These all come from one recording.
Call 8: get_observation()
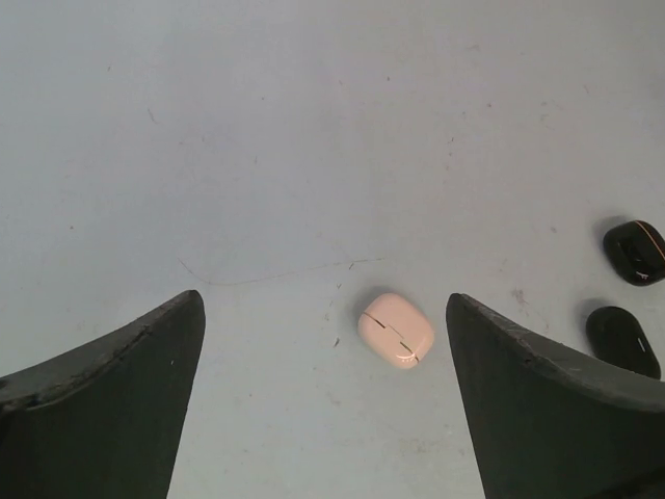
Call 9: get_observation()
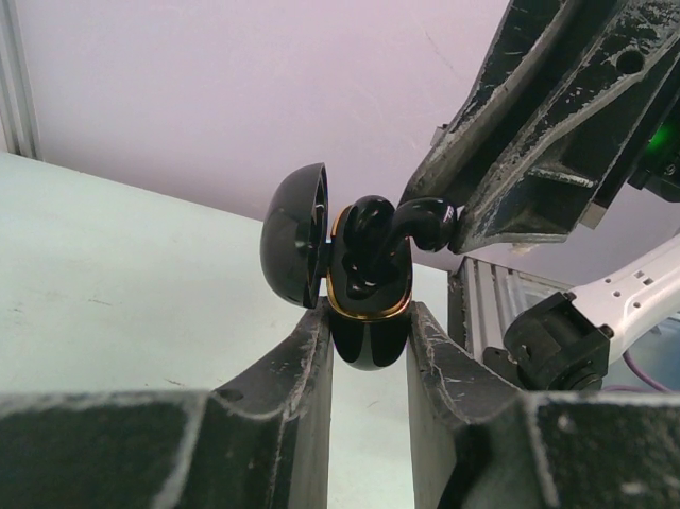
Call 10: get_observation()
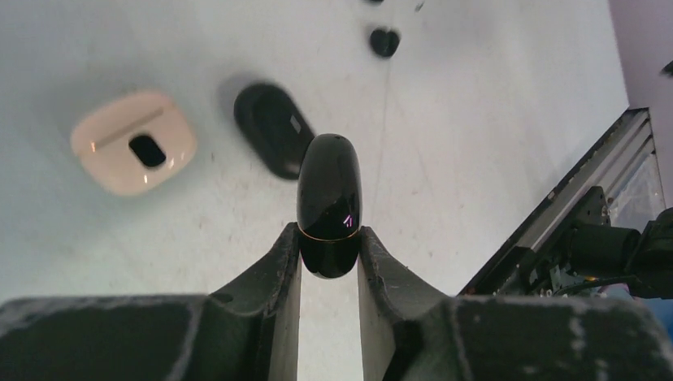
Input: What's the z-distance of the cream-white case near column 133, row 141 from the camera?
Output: 17.1 cm.
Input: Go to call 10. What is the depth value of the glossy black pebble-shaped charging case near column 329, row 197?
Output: 11.8 cm.
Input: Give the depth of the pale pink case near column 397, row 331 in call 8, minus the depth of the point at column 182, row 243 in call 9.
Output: -30.2 cm.
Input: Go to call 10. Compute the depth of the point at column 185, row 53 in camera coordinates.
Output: 20.4 cm.
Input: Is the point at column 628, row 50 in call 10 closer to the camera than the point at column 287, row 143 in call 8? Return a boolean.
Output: False
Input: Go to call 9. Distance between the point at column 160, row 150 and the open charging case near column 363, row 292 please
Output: 70.1 cm.
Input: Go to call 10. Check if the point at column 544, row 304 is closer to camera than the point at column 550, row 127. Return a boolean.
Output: True
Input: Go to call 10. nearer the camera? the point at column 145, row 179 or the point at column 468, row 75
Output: The point at column 145, row 179.
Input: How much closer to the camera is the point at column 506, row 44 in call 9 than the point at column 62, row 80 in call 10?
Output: 3.5 cm.
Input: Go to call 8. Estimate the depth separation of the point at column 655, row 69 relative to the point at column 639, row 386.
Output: 37.8 cm.
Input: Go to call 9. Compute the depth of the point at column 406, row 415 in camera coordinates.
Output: 45.7 cm.
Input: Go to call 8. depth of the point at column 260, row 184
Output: 38.6 cm.
